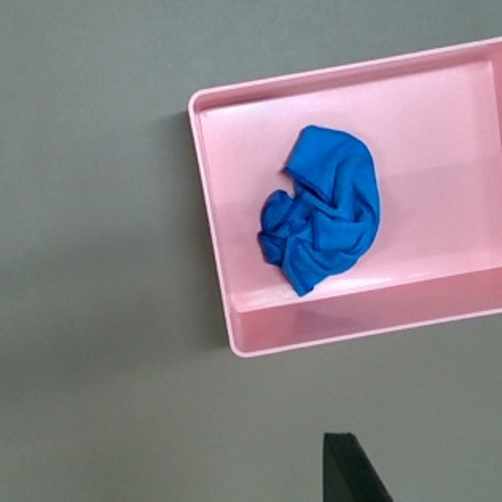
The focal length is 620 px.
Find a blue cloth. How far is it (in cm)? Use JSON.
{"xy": [317, 231], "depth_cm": 59.9}
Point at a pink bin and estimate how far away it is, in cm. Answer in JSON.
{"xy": [462, 125], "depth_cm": 62.2}
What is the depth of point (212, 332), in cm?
65.7
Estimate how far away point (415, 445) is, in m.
0.675
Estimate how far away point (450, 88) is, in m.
0.617
